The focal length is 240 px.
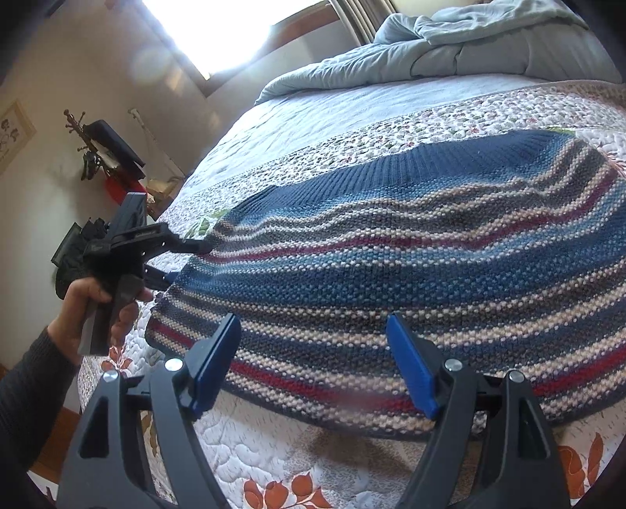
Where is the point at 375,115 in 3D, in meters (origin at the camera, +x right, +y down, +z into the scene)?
(0.128, -0.296, 0.429)

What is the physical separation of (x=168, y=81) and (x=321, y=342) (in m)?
2.61

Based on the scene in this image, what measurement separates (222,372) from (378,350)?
0.09m

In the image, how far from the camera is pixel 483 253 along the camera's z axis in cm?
13.1

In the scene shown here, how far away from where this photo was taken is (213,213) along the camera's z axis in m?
0.48

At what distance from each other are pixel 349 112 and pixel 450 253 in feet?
1.71

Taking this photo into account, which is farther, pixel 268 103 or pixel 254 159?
pixel 268 103

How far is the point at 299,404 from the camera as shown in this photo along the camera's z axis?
13.4 centimetres

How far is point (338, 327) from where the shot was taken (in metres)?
0.15

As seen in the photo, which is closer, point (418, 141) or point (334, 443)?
point (334, 443)

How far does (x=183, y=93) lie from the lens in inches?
64.38

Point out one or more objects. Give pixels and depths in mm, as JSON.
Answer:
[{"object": "striped sweater", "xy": [411, 255], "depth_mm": 153}]

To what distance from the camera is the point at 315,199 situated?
0.26 meters

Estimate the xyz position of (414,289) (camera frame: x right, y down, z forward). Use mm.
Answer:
(62, 19, 140)

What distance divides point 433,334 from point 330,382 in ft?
0.22

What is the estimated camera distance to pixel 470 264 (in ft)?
0.42

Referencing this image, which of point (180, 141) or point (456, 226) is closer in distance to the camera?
point (456, 226)

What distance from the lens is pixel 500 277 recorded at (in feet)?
0.37
